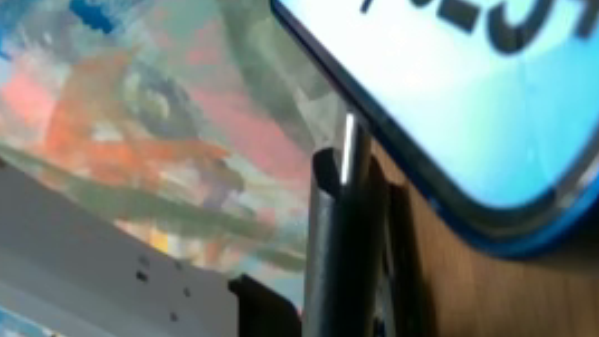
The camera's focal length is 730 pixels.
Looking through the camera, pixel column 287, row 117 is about 106.4 cm away.
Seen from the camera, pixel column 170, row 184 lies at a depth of 115.4 cm.
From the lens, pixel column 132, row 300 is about 37.0 cm away.
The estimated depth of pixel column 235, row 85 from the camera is 102.6 cm.
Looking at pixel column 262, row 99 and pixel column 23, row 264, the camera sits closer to pixel column 23, row 264.
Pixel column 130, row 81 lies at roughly 101.5 cm from the camera.
